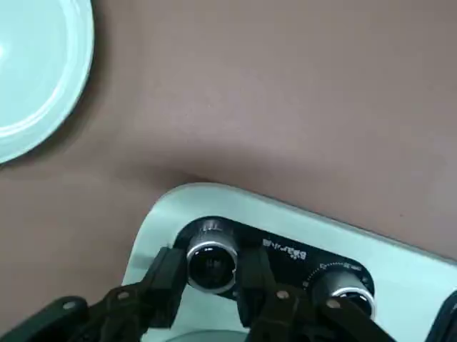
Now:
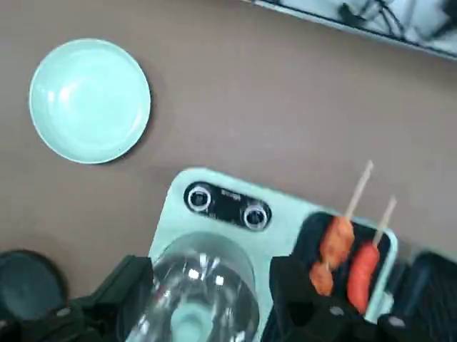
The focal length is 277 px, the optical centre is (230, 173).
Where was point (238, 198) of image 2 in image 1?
[302, 255]
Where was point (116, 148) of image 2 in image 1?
[22, 134]
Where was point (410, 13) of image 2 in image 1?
out of view
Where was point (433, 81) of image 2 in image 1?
out of view
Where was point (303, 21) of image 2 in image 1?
out of view
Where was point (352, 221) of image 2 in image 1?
out of view
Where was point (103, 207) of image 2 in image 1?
[4, 256]
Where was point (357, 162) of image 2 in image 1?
out of view
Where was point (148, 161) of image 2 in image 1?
[96, 163]
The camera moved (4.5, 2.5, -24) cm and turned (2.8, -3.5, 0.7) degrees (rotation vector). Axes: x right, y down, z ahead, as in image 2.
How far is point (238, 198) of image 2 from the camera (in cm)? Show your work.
Same point in image 1: (302, 255)
Lens distortion: small
Without the rotation = (302, 255) rotated by (-2.8, 3.5, -0.7) degrees = (323, 271)
Disparity in x = 323 - 238 = 85 px
Pixels from centre = 323 - 230 = 93 px
Depth = (focal length * move right - pixels from centre * move ahead) / disparity = (277 * 4.5 - 93 * (-24)) / 85 = (1246.5 - (-2232)) / 85 = 3478.5 / 85 = 40.9 cm
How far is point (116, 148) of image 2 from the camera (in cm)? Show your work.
Same point in image 1: (22, 134)
Lens distortion: small
Without the rotation = (22, 134) rotated by (-2.8, 3.5, -0.7) degrees = (48, 151)
Disparity in x = 48 - 116 = -68 px
Pixels from centre = 48 - 230 = -182 px
Depth = (focal length * move right - pixels from centre * move ahead) / disparity = (277 * 4.5 - (-182) * (-24)) / (-68) = (1246.5 - 4368) / (-68) = -3121.5 / (-68) = 45.9 cm
